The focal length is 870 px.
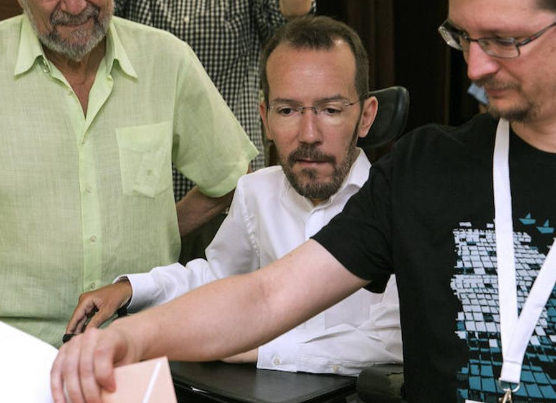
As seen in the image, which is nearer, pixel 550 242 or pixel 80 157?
pixel 550 242

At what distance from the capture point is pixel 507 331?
4.30ft

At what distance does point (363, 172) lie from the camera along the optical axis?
7.19ft

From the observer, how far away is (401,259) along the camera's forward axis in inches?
58.4

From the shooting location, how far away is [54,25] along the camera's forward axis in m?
2.19

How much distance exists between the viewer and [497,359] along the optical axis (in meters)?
1.35

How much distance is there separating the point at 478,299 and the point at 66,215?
1.21m

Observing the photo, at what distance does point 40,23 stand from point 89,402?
1329 millimetres

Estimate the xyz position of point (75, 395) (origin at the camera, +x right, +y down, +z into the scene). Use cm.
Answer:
(-27, 26, 115)

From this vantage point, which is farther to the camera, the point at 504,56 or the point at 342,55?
the point at 342,55

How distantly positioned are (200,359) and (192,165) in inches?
45.7

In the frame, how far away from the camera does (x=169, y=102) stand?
240 centimetres

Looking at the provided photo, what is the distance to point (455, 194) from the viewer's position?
57.1 inches

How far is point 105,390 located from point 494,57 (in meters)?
0.75

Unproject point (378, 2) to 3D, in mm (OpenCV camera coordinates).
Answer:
(553, -1089, 4820)

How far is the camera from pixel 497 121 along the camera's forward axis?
1500 mm

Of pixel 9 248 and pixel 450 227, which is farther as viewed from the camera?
pixel 9 248

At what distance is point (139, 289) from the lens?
206 centimetres

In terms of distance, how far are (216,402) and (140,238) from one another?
0.63 m

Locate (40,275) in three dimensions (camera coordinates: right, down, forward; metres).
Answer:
(-0.60, 0.19, 2.20)

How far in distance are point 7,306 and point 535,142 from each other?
54.9 inches
